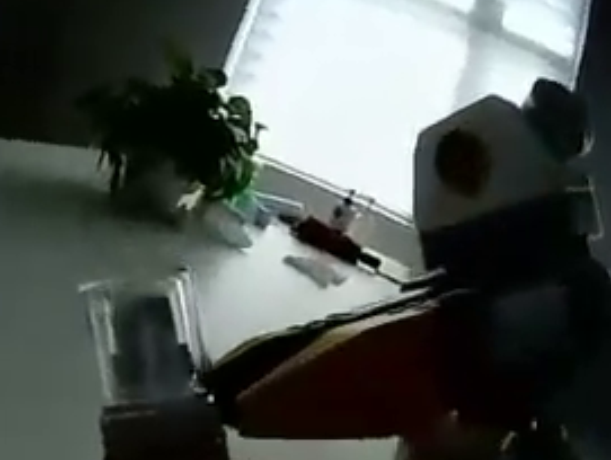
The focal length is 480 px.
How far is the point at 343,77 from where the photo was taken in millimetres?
2389

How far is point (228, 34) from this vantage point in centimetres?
242.2

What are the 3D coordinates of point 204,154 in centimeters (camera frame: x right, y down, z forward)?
(-20.0, -15.3, 93.4)

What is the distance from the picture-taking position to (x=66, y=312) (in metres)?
0.422

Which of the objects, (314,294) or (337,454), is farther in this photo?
(314,294)

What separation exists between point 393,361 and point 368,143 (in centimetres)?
234.7

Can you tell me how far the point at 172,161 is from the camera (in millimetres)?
907

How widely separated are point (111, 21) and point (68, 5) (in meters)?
0.384

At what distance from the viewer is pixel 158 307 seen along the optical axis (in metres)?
0.094

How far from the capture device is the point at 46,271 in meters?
0.481

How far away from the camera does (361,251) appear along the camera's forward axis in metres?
1.440

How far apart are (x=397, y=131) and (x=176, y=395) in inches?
93.24

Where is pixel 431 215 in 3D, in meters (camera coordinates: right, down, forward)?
(0.056, -0.007, 0.203)

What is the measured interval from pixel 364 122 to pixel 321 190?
16.23 inches

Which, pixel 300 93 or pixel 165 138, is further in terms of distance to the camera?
pixel 300 93

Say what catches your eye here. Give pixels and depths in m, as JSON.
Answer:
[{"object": "desk", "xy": [21, 375], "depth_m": 0.298}]

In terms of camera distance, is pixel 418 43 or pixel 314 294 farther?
pixel 418 43

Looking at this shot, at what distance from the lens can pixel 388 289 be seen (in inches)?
49.25
